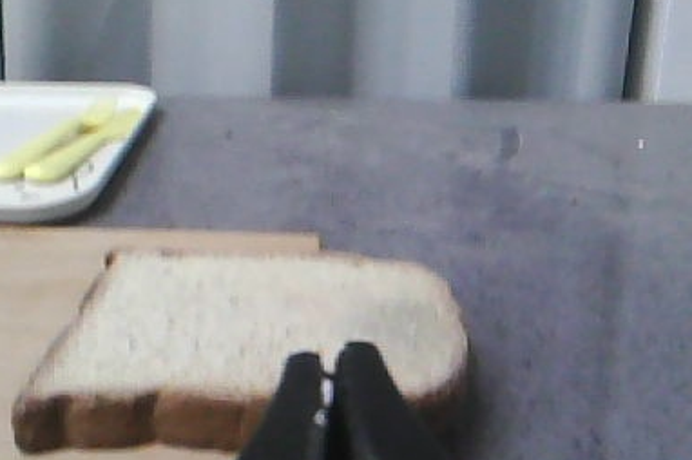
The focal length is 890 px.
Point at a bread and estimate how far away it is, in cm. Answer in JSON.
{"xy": [174, 350], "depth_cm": 29.3}
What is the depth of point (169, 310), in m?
0.318
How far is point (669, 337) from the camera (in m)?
0.368
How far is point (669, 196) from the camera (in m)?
0.530
